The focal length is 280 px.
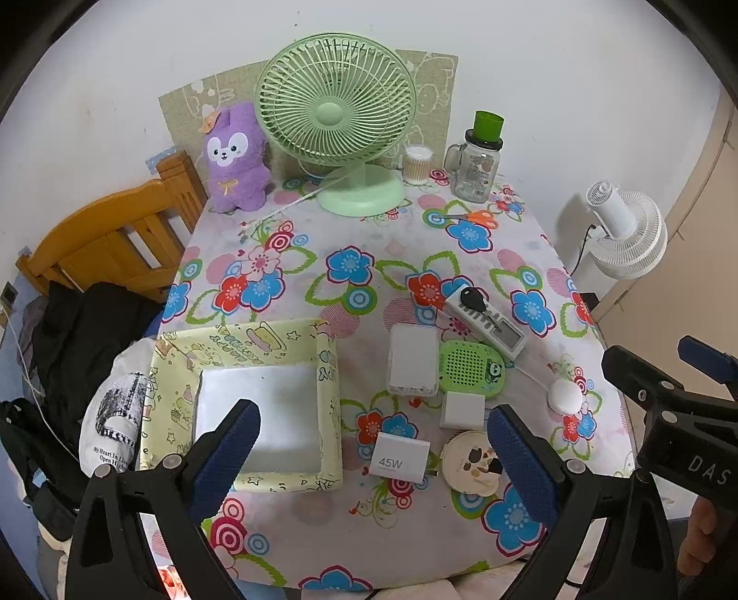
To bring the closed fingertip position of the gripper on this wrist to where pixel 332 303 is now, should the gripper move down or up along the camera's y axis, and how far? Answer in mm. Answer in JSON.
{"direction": "up", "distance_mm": 61}

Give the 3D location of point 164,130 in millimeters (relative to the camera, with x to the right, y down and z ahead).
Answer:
(-440, -408, 373)

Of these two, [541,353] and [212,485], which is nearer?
[212,485]

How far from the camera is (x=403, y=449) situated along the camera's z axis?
26.7cm

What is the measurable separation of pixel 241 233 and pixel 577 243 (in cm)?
109.0

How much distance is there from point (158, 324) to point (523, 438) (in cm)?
94.7

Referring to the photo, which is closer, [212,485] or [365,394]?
[212,485]

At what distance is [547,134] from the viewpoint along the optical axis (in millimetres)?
485

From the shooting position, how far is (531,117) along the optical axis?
0.452 metres

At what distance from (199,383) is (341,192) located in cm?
40.2

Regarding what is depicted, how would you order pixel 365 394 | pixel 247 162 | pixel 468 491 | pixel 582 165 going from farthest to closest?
1. pixel 582 165
2. pixel 247 162
3. pixel 365 394
4. pixel 468 491

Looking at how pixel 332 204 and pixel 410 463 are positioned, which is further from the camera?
pixel 332 204

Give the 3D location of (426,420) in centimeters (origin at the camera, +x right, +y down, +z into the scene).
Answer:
(6.3, 11.2, 30.7)

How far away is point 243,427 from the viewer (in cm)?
9.5

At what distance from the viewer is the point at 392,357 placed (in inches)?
12.48

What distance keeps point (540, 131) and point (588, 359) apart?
0.545m

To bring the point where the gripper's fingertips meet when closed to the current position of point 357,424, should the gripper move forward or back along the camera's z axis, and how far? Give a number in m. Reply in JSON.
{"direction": "forward", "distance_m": 0.175}

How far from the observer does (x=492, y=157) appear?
42.0 cm

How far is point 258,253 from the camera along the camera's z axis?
17.32 inches

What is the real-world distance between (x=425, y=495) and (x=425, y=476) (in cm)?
2.3

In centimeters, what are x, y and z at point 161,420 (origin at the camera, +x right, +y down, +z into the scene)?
(-22.1, 10.3, 22.3)

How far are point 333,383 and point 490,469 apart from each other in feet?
0.657

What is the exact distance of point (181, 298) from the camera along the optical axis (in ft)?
1.305

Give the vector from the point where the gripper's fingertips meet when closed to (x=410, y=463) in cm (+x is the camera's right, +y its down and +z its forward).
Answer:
(3.9, 10.8, 12.9)

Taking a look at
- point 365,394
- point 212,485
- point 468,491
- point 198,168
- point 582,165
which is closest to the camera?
point 212,485

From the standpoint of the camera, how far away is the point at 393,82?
0.820 ft

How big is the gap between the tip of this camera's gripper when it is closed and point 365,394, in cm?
19.9
